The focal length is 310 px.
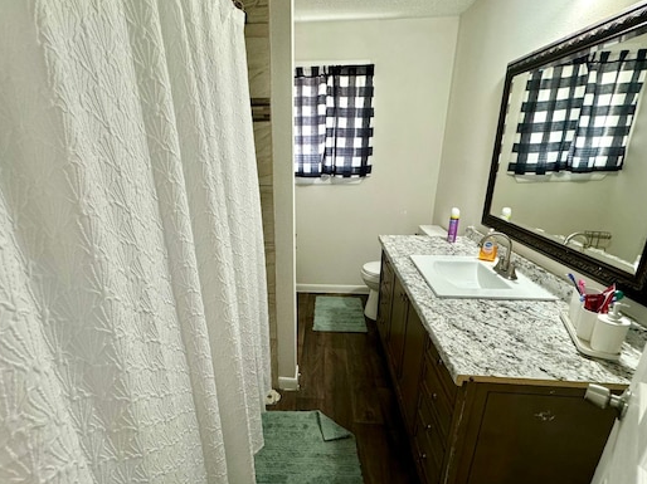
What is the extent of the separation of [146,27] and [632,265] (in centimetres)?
153

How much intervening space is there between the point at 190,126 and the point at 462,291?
1.22 meters

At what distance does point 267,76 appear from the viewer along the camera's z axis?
141 cm

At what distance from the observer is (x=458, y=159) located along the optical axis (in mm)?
2529

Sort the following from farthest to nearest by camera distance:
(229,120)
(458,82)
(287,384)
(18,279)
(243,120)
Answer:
(458,82)
(287,384)
(243,120)
(229,120)
(18,279)

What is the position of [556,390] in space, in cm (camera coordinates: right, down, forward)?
(65, 42, 94)

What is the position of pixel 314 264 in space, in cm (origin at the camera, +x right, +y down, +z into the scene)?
(-12, 24, 317)

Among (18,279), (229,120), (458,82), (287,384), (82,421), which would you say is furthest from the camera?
(458,82)

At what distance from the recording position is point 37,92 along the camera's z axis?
1.14ft

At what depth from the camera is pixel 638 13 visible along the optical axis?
3.83ft

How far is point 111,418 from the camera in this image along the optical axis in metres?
0.46

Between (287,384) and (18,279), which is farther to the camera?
(287,384)

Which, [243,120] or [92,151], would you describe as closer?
[92,151]

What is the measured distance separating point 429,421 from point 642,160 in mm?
1145

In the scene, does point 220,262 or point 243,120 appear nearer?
point 220,262

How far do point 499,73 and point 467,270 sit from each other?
1.23 meters

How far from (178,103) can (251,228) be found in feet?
1.79

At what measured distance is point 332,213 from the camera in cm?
303

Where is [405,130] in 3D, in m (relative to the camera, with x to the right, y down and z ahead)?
(0.69, -0.96, 2.85)

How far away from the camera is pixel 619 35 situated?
1.24 metres

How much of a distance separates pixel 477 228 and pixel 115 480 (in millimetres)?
2222

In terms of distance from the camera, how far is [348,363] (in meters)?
2.20

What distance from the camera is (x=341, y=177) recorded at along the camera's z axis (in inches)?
115
